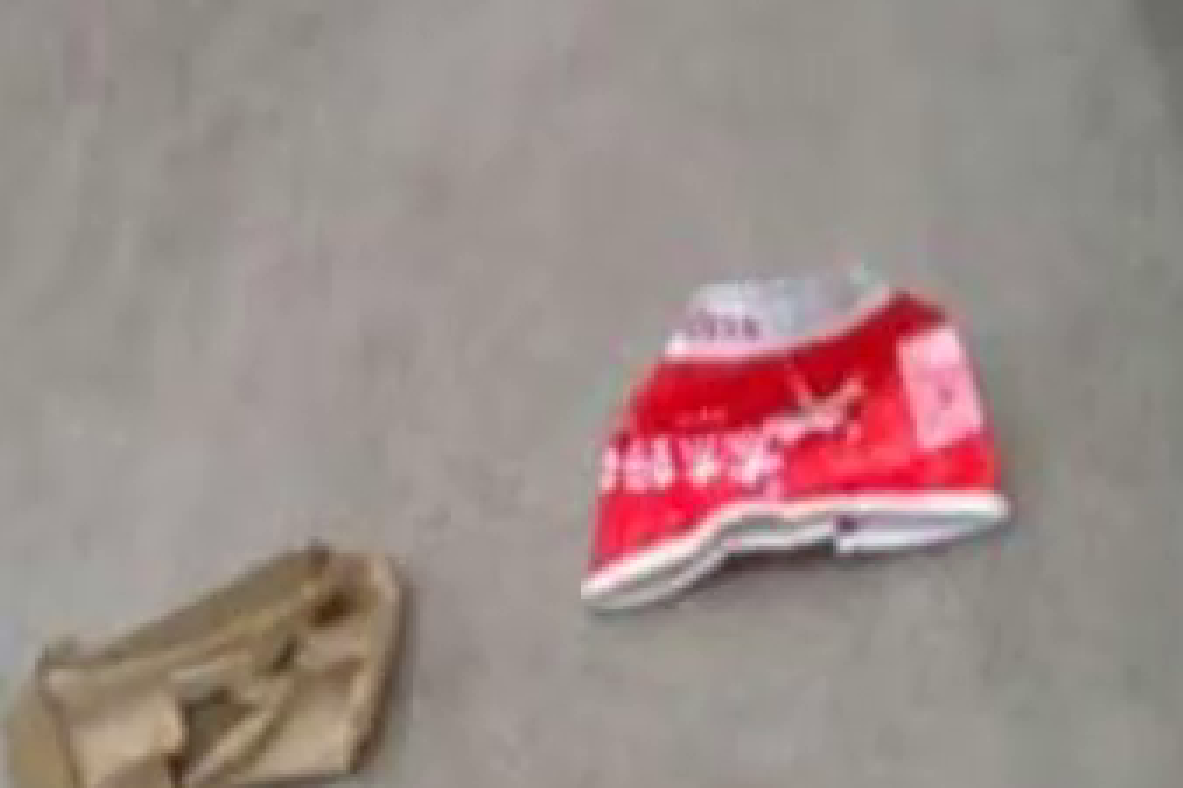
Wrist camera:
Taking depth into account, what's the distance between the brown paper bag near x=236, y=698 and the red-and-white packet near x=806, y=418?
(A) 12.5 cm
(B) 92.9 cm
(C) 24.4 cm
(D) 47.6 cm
(C)
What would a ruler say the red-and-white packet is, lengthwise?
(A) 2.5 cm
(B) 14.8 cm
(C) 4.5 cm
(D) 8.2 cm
(B)
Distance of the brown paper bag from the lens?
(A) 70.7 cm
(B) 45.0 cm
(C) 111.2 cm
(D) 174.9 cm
(A)
